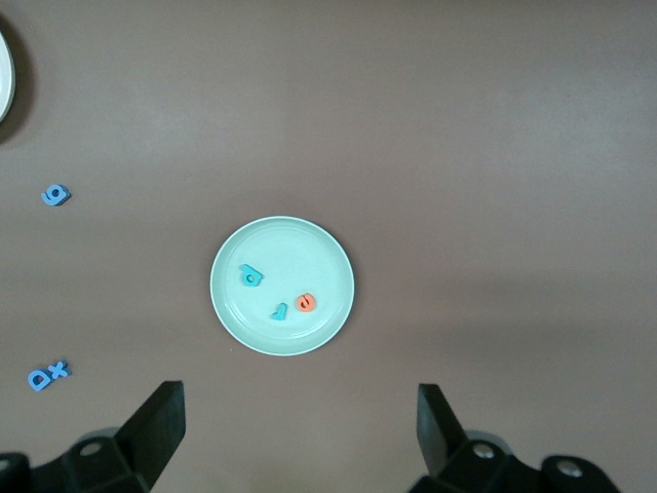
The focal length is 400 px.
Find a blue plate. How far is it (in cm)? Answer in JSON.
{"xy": [279, 259], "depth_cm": 56.3}
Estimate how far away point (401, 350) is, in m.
0.583
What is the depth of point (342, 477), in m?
0.617
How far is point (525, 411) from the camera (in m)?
0.593
